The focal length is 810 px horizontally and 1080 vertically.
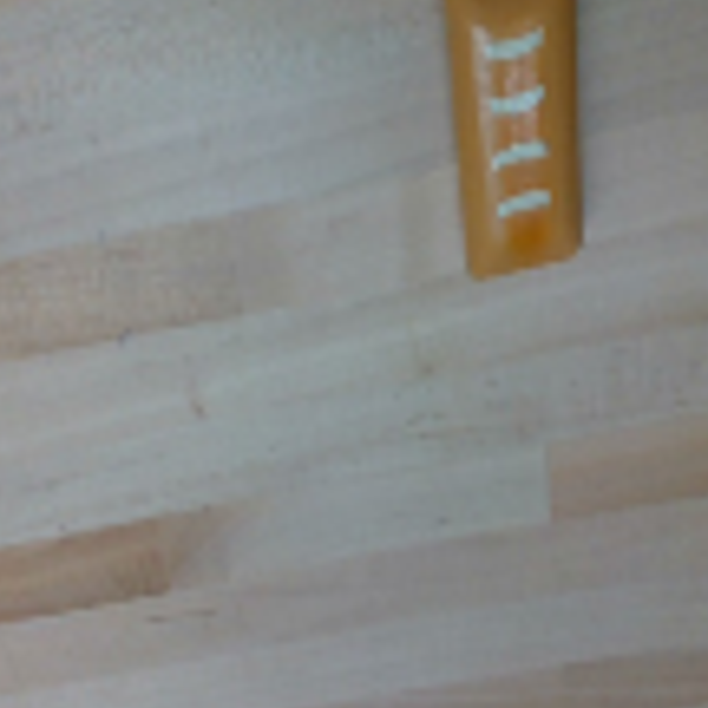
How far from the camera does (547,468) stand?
1.285 feet

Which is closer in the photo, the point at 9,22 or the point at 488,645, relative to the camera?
the point at 9,22

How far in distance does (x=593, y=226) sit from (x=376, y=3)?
11.6 centimetres

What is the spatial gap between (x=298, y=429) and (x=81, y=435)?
10.3 centimetres

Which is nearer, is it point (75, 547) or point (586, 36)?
point (586, 36)

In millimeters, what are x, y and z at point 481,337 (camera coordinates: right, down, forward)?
(58, -6, 368)

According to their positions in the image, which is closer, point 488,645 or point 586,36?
point 586,36

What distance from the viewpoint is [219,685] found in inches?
17.60

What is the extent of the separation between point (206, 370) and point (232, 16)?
0.395 ft

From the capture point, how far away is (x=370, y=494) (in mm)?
400

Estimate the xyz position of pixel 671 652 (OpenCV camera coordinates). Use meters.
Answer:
(0.171, 0.120, 0.431)

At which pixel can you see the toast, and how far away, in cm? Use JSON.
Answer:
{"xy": [508, 114], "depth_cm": 30.3}

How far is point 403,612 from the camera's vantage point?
0.43m

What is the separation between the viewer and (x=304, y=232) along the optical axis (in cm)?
35.3

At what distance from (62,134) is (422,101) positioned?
0.15m

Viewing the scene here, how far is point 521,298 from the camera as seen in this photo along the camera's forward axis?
1.182 ft

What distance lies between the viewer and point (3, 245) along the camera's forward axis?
359mm

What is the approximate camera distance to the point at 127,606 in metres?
0.43
